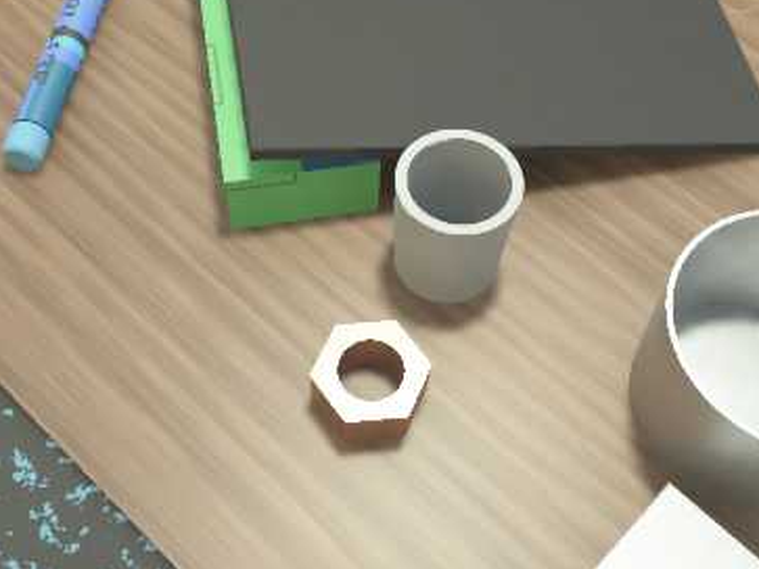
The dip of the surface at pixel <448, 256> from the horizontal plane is 88 degrees.
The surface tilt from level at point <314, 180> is 88 degrees.
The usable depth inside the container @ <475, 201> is 3.3 cm.
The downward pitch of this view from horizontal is 60 degrees.
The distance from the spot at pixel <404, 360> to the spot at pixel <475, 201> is 5.1 cm.
